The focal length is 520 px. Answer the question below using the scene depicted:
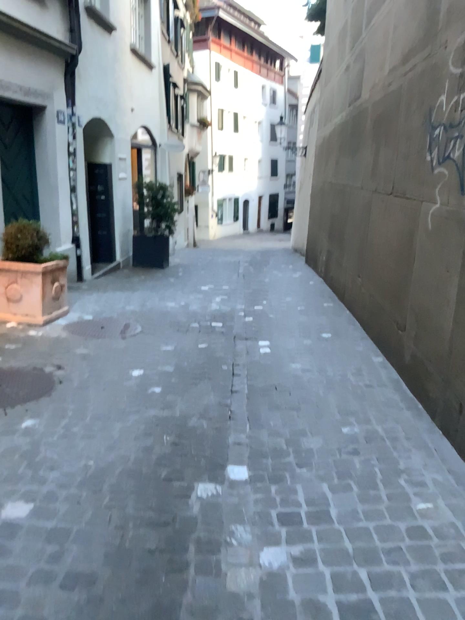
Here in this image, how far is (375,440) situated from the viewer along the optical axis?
2.68 m

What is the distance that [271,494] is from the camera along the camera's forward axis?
2.22 metres

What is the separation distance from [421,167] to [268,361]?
1778 millimetres

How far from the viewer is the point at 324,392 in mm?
3381

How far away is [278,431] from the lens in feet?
9.28

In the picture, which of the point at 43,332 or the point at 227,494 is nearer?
the point at 227,494

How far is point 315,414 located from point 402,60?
2747 millimetres

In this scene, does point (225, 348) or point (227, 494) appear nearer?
point (227, 494)

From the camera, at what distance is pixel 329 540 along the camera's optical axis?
1.91 metres

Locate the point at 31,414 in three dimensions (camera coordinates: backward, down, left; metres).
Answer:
(-2.95, 0.63, 1.14)

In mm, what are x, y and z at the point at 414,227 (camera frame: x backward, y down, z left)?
(-3449, -501, -1212)

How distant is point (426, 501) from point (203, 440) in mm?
1103

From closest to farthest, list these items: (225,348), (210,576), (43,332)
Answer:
(210,576) < (225,348) < (43,332)

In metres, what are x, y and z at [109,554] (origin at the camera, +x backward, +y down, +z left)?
(-1.81, 0.88, 0.43)

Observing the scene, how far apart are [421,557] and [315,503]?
1.53 feet

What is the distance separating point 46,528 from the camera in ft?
6.37

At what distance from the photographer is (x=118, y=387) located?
3.40m

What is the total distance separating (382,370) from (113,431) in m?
2.01

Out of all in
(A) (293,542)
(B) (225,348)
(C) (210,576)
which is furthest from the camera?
(B) (225,348)

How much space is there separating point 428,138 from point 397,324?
4.14 feet

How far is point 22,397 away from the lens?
3.18 metres

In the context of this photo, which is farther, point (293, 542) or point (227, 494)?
point (227, 494)

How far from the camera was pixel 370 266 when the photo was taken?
4.75 m
